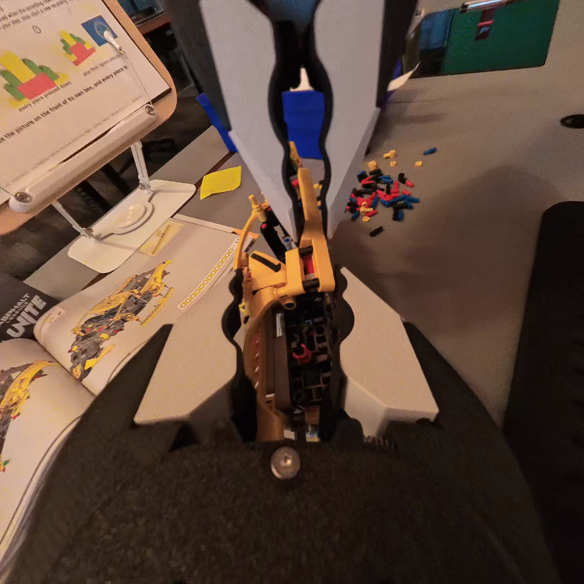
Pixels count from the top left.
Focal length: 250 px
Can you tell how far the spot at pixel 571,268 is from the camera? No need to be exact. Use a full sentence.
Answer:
The z-distance from the camera to the spot at pixel 571,268 is 8in.
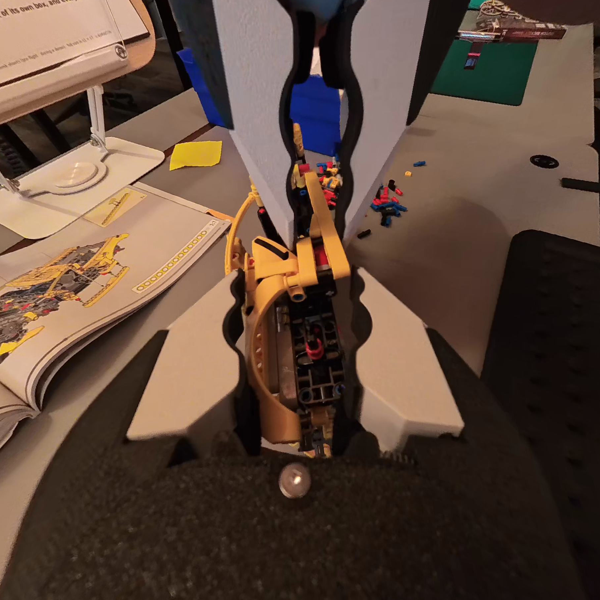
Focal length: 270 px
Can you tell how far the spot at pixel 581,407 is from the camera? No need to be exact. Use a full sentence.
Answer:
The z-distance from the camera to the spot at pixel 581,407 is 7in.
